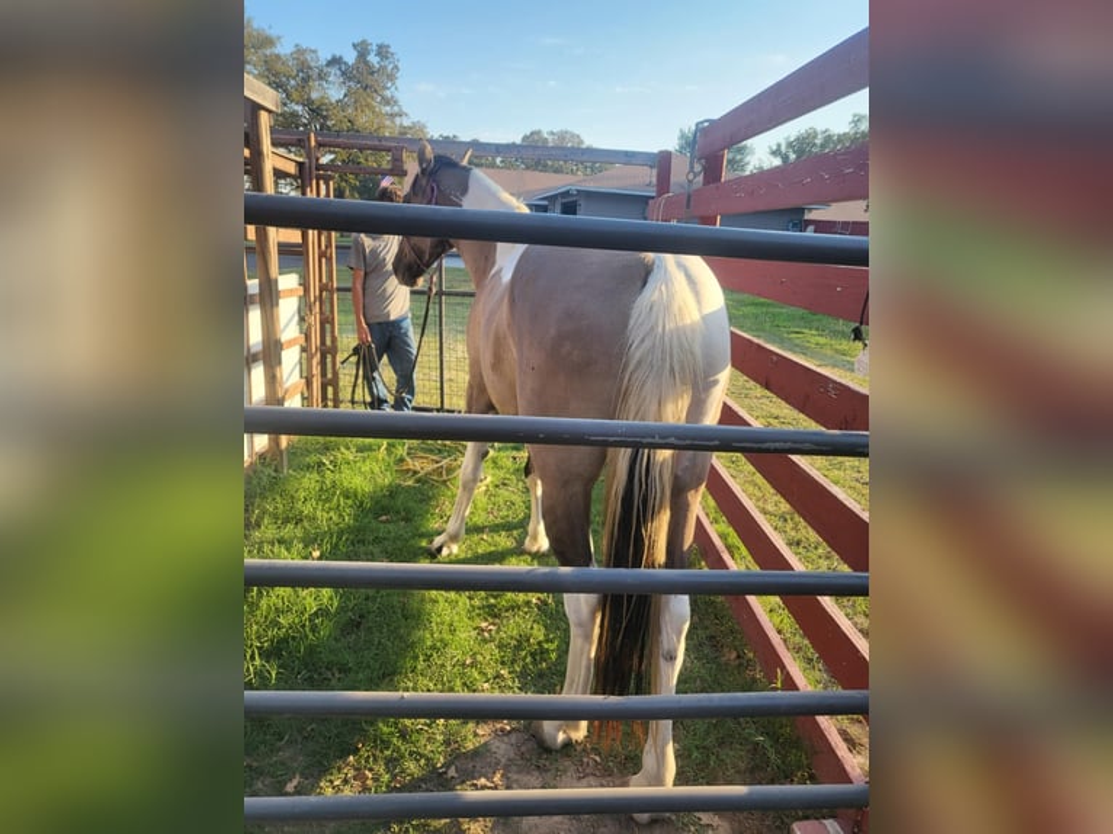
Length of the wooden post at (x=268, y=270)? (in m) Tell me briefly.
It's about 1.90 meters long.
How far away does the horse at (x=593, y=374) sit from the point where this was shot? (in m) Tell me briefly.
Approximately 2.04 meters.
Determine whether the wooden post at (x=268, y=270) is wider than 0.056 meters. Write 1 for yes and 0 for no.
1
